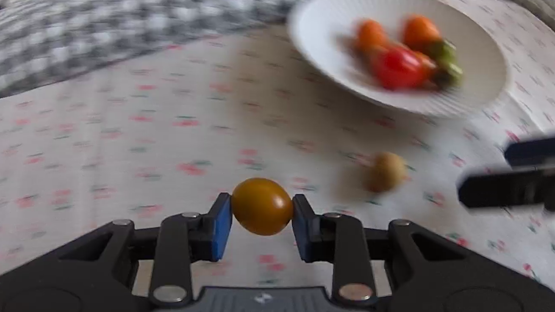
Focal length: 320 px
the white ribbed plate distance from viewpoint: 296 mm
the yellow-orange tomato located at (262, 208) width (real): 29 mm
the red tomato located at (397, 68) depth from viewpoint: 229 mm
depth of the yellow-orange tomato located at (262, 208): 137 mm
